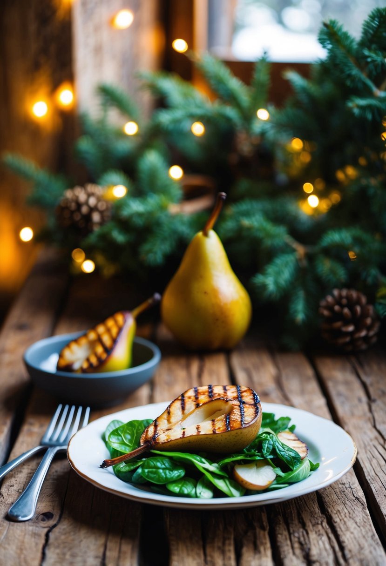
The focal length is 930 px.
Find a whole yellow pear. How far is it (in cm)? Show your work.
Location: (206, 295)
Edge pixels: (206, 349), (220, 193)
Size in pixels = sqrt((220 - 206)^2 + (349 - 193)^2) = 157 px
True size: about 15.8 cm
Distance from the camera = focal length * true size / size in pixels = 930 * 15.8 / 157 = 93.6 cm
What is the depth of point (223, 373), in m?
0.921
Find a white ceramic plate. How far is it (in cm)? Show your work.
Location: (307, 429)
Edge pixels: (70, 461), (355, 456)
Size in pixels = sqrt((355 - 70)^2 + (461 - 456)^2) = 285 px
True size: about 21.5 cm
Distance from the camera = focal length * true size / size in pixels = 930 * 21.5 / 285 = 70.2 cm
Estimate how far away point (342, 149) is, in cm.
106.7
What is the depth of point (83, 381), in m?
0.810
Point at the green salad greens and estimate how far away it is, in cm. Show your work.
Location: (205, 465)
Edge pixels: (110, 456), (317, 463)
Size in pixels = sqrt((317 - 110)^2 + (463 - 456)^2) = 207 px
True size: about 15.1 cm
Distance from the camera = focal length * true size / size in pixels = 930 * 15.1 / 207 = 67.8 cm
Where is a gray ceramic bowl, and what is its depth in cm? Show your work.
Location: (89, 382)
Edge pixels: (27, 369), (152, 374)
Size in pixels = sqrt((152 - 27)^2 + (374 - 369)^2) = 125 px
True size: about 11.1 cm
Distance from the camera = focal length * true size / size in pixels = 930 * 11.1 / 125 = 82.6 cm
